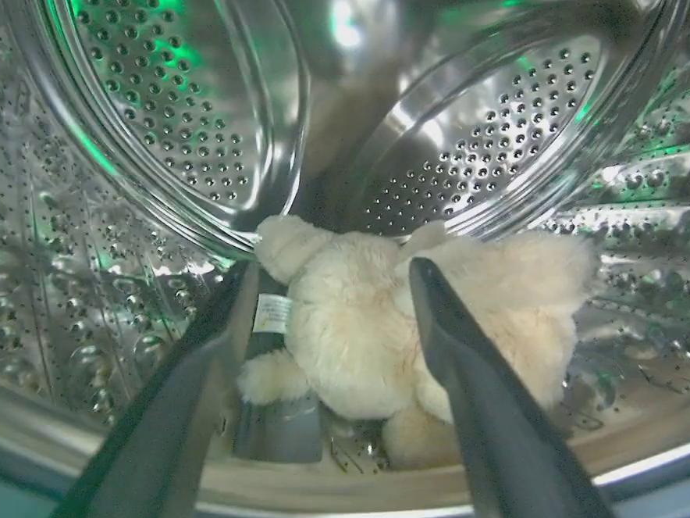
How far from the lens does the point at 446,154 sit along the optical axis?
15.06 inches

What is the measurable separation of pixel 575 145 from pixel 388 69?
0.204m

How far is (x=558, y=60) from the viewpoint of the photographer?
13.51 inches

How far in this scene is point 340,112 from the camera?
1.138 feet

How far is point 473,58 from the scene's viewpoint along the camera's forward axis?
0.342 m

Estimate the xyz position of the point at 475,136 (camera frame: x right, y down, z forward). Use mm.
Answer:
(129, -122, 374)

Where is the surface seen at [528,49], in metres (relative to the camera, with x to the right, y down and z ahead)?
(0.169, -0.194, 0.341)

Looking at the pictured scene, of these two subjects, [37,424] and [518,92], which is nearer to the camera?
[37,424]

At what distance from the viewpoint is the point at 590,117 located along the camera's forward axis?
36.2 centimetres

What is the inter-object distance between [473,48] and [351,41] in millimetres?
114

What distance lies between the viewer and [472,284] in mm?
198

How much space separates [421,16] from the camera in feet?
1.007

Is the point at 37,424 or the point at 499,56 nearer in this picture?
the point at 37,424

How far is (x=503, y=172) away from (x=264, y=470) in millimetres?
343

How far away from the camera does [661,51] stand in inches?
12.54

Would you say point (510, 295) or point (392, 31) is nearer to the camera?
point (510, 295)

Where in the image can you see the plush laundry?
(357, 342)

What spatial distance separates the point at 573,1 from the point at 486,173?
0.162 meters
